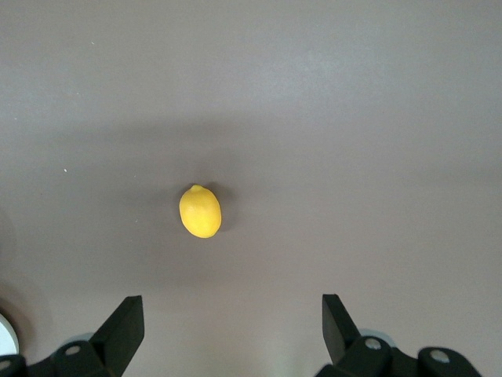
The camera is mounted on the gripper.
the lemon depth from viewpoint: 0.485 meters.
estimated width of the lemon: 0.065 meters.
